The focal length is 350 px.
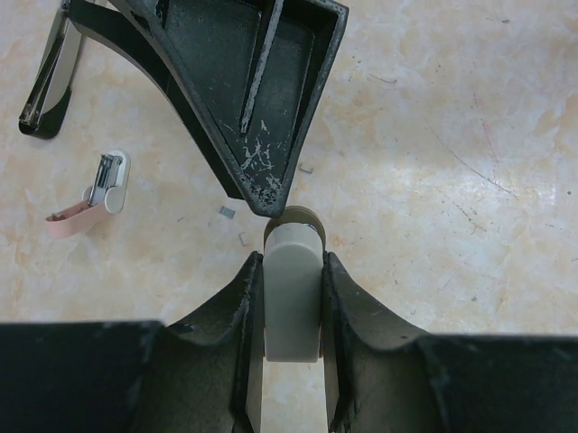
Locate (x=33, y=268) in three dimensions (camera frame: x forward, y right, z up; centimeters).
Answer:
(35.8, -26.7, -5.3)

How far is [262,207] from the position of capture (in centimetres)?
13.7

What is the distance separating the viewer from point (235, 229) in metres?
0.335

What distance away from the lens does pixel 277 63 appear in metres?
0.130

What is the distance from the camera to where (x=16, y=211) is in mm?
372

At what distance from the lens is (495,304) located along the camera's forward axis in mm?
292

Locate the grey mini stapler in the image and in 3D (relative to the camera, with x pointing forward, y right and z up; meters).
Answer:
(291, 306), at (0.128, -0.001, -0.032)

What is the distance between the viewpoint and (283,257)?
0.121 m

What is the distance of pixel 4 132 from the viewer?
0.392m

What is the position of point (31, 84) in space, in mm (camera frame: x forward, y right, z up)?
(398, -300, 152)

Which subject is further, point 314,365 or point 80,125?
point 80,125

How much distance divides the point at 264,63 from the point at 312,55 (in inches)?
0.76

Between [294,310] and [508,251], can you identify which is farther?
[508,251]

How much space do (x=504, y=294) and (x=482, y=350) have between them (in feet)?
1.013

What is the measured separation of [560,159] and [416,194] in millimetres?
126

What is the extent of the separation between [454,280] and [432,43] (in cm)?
22.5

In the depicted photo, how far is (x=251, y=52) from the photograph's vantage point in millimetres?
127

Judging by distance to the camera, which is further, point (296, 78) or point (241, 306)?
point (296, 78)
